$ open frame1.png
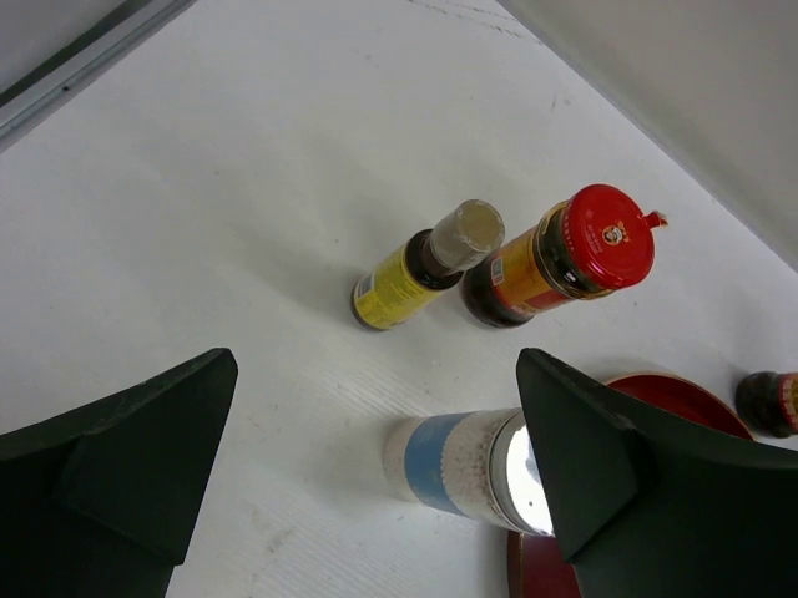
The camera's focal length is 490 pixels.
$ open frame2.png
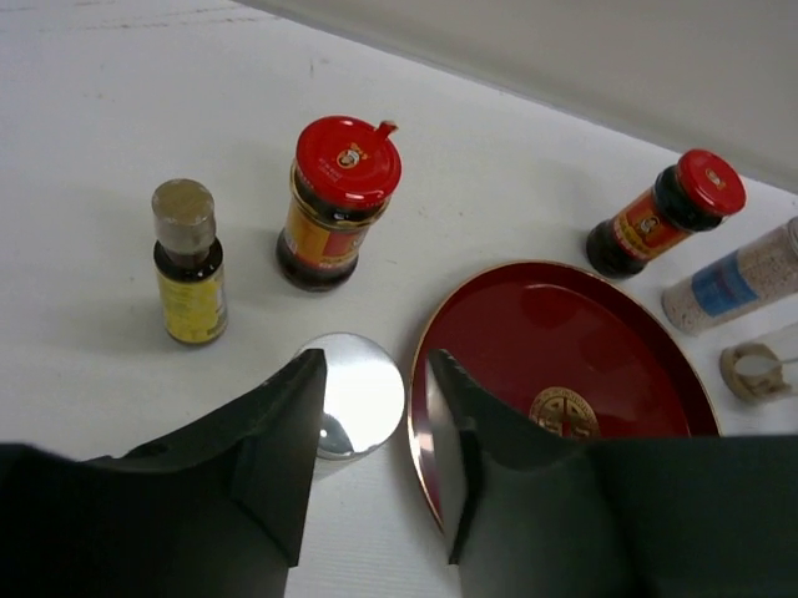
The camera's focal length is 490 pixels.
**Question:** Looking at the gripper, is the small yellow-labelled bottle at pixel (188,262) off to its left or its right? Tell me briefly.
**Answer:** Left, I think.

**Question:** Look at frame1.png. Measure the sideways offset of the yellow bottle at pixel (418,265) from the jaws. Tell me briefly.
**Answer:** About 0.8in right, I think.

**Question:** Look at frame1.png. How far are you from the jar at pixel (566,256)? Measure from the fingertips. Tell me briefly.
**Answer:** Estimated at 7.1in.

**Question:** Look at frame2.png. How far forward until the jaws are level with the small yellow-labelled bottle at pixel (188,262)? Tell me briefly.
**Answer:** 4.0in ahead.

